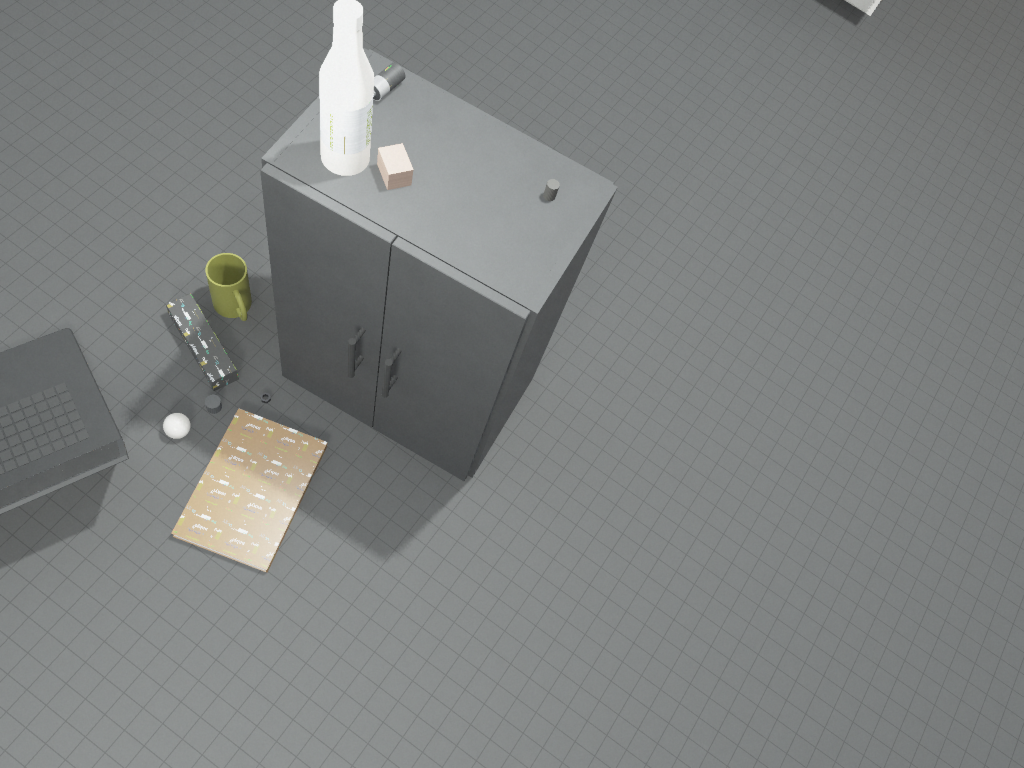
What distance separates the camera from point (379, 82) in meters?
1.170

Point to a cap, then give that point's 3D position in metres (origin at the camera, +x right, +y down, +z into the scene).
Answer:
[551, 190], at (0.049, -0.242, 1.149)

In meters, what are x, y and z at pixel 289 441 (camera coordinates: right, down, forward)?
(-0.375, 0.097, 1.548)

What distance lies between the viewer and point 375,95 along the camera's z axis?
1.180m

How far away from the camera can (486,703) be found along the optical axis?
1.438m

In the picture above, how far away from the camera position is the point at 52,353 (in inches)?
61.01

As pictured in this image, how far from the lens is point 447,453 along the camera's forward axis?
1.526 metres

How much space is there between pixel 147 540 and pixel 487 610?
55.4cm

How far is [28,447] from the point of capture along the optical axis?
1473mm

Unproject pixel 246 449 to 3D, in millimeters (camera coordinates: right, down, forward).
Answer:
(-442, 109, 1529)

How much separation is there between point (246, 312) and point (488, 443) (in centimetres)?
48.0

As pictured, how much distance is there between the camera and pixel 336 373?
1.489m

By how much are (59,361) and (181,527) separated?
0.368 metres

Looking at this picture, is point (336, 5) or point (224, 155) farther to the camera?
point (224, 155)

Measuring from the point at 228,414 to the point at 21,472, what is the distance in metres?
0.327

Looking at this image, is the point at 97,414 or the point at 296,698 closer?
the point at 296,698

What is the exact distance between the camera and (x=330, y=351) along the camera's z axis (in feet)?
4.699

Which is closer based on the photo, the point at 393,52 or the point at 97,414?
the point at 97,414

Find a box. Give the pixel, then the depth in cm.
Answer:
(202, 342), 157.7 cm
